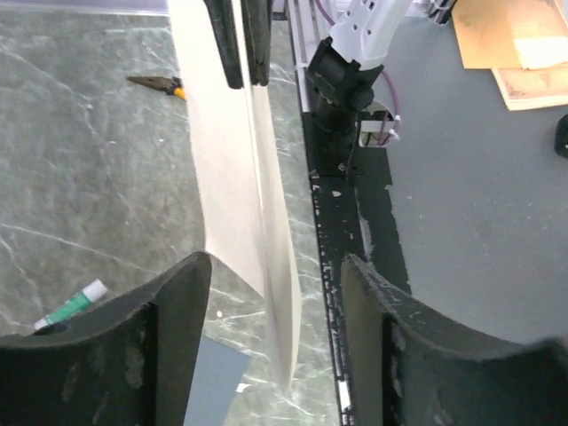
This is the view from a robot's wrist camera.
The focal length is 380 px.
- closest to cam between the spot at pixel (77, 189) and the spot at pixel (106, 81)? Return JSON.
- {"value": "spot at pixel (77, 189)"}
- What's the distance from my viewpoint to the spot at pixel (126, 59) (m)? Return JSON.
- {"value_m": 0.618}
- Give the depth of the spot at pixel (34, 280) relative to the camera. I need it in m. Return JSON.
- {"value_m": 0.465}
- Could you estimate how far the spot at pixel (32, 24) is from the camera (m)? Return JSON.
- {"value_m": 0.626}
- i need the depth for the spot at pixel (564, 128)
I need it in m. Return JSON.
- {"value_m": 0.645}
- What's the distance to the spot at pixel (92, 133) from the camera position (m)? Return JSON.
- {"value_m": 0.557}
